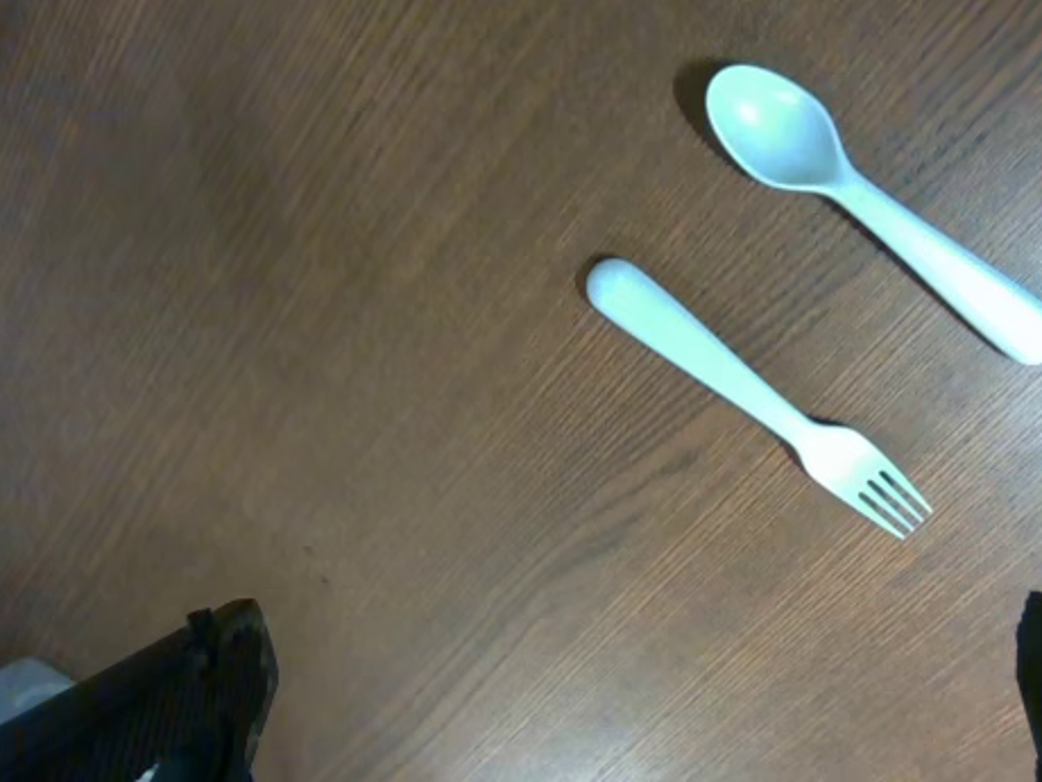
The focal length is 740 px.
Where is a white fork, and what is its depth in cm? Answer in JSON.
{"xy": [841, 456], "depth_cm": 29.2}
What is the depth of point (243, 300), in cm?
30.4
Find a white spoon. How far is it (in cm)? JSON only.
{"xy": [771, 121], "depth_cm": 25.7}
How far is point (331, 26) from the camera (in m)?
0.27
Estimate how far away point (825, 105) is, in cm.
26.2
